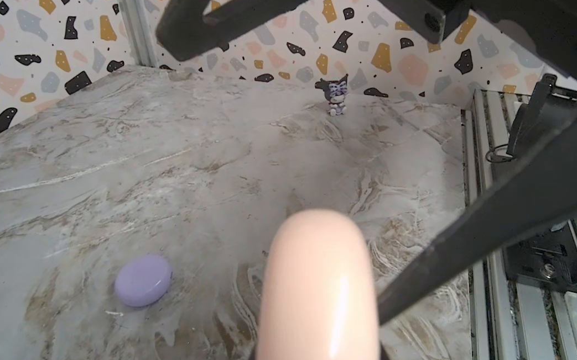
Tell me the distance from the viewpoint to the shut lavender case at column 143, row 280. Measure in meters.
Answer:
0.37 m.
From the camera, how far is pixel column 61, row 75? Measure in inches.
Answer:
29 in.
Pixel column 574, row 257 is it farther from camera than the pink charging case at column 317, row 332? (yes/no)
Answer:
Yes.
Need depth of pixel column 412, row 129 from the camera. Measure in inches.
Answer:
23 in.
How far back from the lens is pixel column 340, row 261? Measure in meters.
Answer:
0.07 m.
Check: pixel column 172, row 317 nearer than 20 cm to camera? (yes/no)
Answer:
No.
